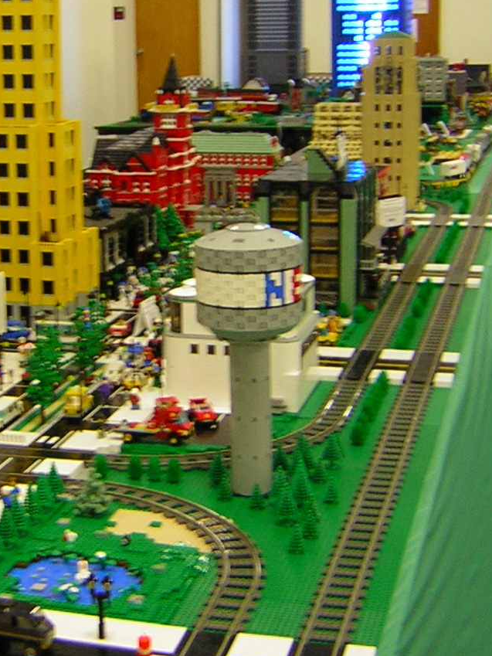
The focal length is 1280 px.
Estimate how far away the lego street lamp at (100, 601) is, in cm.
154.7
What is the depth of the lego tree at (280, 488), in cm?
197.7
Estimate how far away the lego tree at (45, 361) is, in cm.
236.8
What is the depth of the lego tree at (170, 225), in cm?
429.6
